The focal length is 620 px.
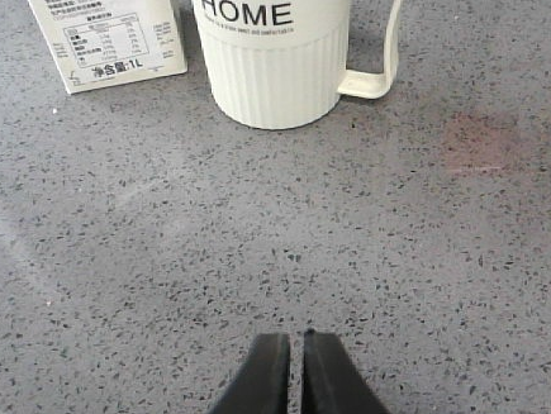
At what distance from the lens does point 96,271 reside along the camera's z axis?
0.288m

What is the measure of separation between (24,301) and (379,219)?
0.545 feet

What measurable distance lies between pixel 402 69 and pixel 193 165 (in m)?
0.139

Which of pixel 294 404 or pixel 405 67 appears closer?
pixel 294 404

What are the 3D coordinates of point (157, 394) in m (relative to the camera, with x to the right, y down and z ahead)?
(-0.047, 0.075, 0.248)

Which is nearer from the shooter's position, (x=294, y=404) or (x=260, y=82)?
(x=294, y=404)

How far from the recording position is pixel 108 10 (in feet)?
1.089

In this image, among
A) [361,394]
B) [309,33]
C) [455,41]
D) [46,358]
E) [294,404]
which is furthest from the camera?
[455,41]

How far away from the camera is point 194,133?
13.51 inches

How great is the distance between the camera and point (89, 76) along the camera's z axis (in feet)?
1.187

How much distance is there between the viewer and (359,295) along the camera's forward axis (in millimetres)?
272

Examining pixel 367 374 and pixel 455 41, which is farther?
pixel 455 41

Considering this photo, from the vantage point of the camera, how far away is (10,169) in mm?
332

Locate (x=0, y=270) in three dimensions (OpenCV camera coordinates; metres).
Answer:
(-0.127, 0.029, 0.292)

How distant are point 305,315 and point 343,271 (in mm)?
28

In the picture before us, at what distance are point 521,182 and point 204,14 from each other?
0.576ft

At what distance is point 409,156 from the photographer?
32.5 centimetres

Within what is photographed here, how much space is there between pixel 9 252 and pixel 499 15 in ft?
1.047

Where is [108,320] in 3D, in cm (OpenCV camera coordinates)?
(-7.2, 4.9, 27.1)

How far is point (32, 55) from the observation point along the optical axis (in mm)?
391

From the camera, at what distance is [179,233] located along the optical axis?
0.300 m

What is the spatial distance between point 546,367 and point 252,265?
13.1 cm

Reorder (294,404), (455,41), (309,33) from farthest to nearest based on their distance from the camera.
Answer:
(455,41)
(309,33)
(294,404)
